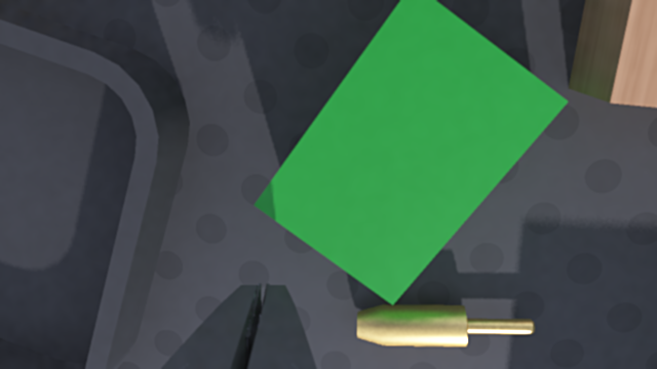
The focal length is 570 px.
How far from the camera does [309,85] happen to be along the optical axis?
0.490ft

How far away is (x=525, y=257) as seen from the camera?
15.4cm

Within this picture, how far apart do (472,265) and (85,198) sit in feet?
0.360

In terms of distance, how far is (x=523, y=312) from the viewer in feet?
0.520

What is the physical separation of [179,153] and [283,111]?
0.098 ft

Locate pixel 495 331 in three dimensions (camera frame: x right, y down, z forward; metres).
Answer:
(0.045, 0.039, 0.153)

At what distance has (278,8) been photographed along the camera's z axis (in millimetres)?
145

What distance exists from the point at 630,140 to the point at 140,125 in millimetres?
121

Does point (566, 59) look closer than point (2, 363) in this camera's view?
Yes

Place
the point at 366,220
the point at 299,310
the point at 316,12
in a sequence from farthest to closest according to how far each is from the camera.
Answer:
the point at 299,310 > the point at 316,12 > the point at 366,220

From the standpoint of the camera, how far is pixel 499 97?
114 mm

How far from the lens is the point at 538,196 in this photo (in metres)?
0.150

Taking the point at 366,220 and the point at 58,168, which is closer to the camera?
the point at 366,220

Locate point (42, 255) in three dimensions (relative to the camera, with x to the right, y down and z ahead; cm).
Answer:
(-8.4, 2.1, 16.8)

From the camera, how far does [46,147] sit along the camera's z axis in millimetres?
159

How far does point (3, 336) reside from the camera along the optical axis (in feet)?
0.582

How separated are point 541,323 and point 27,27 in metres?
0.152
